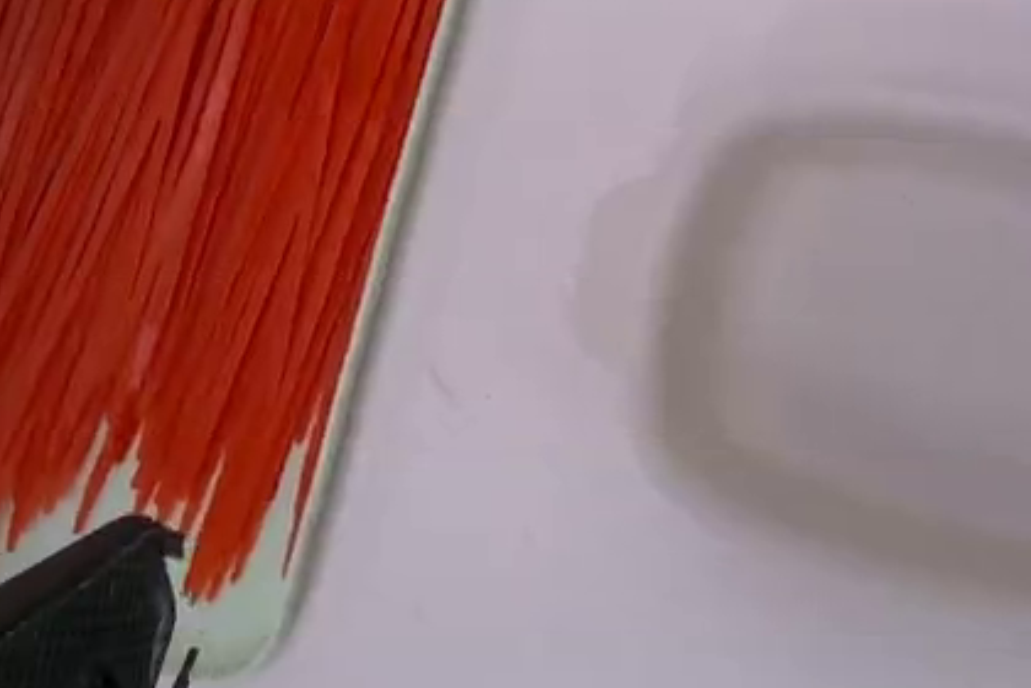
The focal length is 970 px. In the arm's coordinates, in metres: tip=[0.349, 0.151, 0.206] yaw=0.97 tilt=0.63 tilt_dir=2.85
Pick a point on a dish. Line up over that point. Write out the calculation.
Dish: pixel (980, 332)
Going straight down, the gripper lands at: (788, 412)
Error right in the picture ≈ 0.064 m
Error up in the picture ≈ 0.026 m
Picture right, in the arm's axes = (cos(yaw), sin(yaw)) = (cos(0.97), sin(0.97)) = (0.565, 0.825)
Picture up, in the arm's axes = (-sin(yaw), cos(yaw)) = (-0.825, 0.565)
Move = error right * picture right + error up * picture up = 0.064 * (0.565, 0.825) + 0.026 * (-0.825, 0.565) = (0.015, 0.067) m
Target = tip + move = (0.349, 0.151) + (0.015, 0.067) = (0.364, 0.218) m
Distance to move = sqrt(0.015^2 + 0.067^2) = 0.069 m
Lined up before the move (within 0.02 m)? 0.069 >= 0.02, so no
